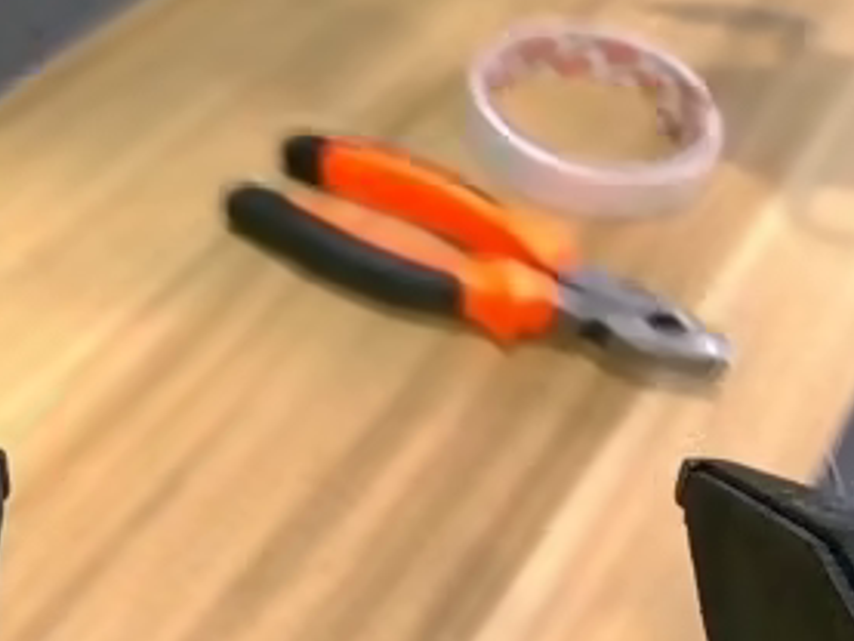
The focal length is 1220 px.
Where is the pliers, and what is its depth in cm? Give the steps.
Location: (430, 244)
Edge pixels: (302, 191), (729, 361)
Apparent span = √((729 - 302)² + (361 - 191)²) = 460 px
True span ≈ 14.2 cm
Distance from the camera = focal length × true span / apparent span = 1220 × 14.2 / 460 = 37.7 cm
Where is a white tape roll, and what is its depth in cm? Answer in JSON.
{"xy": [559, 47], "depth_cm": 45.1}
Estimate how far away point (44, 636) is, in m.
0.293
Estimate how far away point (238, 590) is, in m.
0.304
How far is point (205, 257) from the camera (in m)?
0.375
